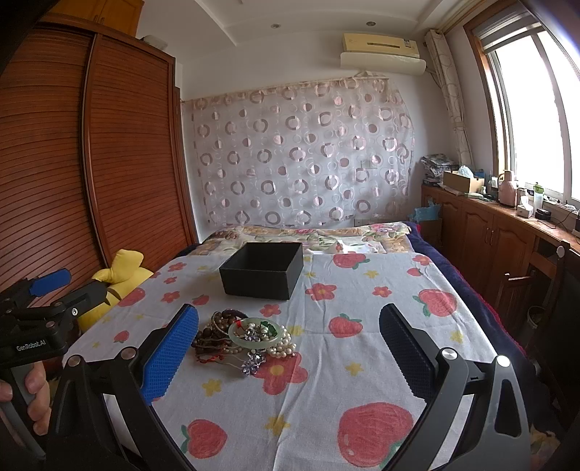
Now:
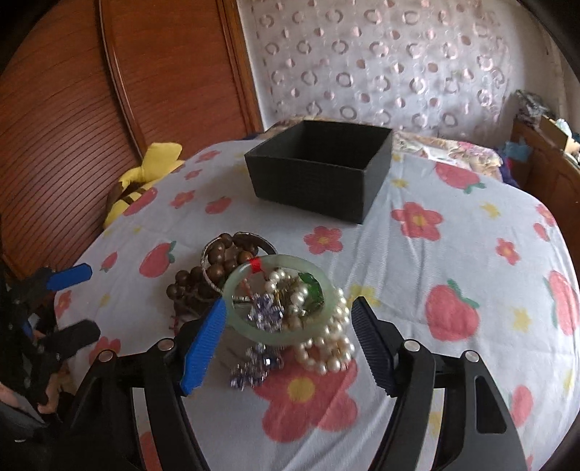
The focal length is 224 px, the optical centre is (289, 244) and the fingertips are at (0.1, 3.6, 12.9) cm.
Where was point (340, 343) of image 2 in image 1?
[289, 344]
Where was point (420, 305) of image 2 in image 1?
[326, 327]
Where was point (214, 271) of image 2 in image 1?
[220, 327]
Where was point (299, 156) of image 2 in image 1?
[249, 267]
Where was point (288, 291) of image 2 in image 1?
[259, 330]
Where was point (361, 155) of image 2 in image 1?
[284, 262]
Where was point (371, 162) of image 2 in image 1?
[289, 266]
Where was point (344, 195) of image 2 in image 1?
[277, 286]
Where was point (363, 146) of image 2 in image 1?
[284, 256]
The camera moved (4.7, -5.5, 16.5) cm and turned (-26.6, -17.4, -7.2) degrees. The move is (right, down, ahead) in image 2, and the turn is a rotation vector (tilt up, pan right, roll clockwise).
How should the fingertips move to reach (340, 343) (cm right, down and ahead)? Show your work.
In image 1: (289, 344)
Lens distortion: small
With the camera's turn undone = (289, 344) rotated by (26.6, 17.4, 7.2) degrees = (351, 239)
Shift in y = 239 - 343 = -104 px
Pixels from centre = 239 - 244 = -5 px
Depth = (focal length × move down - pixels from centre × move ahead) / shift = (224 × (-5.5) - (-5) × 16.5) / (-104) = (-1232 - (-82.5)) / (-104) = -1149.5 / (-104) = 11.1 cm
Right of the camera ≈ 2.8 cm
Down from the camera ≈ 5.4 cm
From the fingertips = (right, down, depth) - fingertips = (2.8, 5.4, 11.1) - (0.1, 3.6, 12.9) = (2.7, 1.8, -1.8) cm
Would the fingertips close on that exact spot? maybe
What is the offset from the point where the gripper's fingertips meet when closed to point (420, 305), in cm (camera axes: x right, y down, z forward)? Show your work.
In image 1: (326, 327)
Lens distortion: large, but it mostly cancels out here
With the camera's turn undone = (326, 327) rotated by (26.6, 17.4, 7.2) degrees = (393, 230)
Shift in y = 230 - 305 = -75 px
Pixels from centre = 230 - 244 = -14 px
Depth = (focal length × move down - pixels from centre × move ahead) / shift = (224 × (-5.5) - (-14) × 16.5) / (-75) = (-1232 - (-231)) / (-75) = -1001 / (-75) = 13.3 cm
Right of the camera ≈ 9.2 cm
Down from the camera ≈ 4.3 cm
From the fingertips = (right, down, depth) - fingertips = (9.2, 4.3, 13.3) - (0.1, 3.6, 12.9) = (9.1, 0.7, 0.4) cm
Would the fingertips close on that exact spot? no
